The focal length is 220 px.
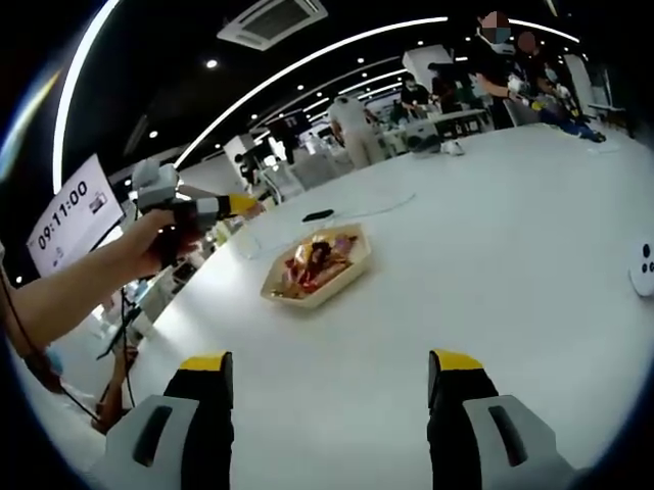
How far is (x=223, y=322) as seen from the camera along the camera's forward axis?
15.29 inches

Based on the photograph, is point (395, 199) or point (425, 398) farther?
point (395, 199)

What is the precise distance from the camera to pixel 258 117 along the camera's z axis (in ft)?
15.257

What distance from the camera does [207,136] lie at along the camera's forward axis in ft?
13.954

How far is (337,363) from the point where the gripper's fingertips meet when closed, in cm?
10.1

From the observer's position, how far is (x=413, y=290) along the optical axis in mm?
246

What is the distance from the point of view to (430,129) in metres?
2.135

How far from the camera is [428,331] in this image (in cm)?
18.9

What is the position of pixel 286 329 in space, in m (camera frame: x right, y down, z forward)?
(-0.063, 0.108, 0.291)

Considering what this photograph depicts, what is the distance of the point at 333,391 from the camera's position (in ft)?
0.592

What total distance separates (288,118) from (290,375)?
309.1 centimetres

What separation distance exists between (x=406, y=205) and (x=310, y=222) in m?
0.292

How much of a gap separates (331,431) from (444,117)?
10.606ft

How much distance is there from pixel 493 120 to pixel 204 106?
18.338 ft

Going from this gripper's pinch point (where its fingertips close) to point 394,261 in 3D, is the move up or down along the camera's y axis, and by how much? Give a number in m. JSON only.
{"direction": "up", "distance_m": 0.043}

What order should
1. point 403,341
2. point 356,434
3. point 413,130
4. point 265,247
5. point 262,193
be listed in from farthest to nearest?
point 262,193
point 413,130
point 265,247
point 403,341
point 356,434

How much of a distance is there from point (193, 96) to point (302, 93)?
9.570ft

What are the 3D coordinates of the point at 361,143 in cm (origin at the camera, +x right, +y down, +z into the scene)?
(32.6, -118.7, 211.0)

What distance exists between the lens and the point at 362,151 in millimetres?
2163

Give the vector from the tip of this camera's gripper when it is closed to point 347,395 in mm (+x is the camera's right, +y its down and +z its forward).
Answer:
(5, 78, 43)

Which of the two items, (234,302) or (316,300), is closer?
(316,300)

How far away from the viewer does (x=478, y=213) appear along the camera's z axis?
0.977 feet

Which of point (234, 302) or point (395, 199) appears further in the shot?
point (395, 199)

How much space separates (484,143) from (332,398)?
0.908 metres

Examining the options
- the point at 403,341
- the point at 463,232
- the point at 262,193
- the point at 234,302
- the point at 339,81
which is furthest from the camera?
the point at 339,81

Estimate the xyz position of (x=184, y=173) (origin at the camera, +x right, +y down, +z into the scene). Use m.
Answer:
(-3.750, -2.058, 4.341)

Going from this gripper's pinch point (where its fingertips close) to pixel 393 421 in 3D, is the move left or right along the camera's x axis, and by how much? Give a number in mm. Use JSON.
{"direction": "right", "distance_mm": 40}
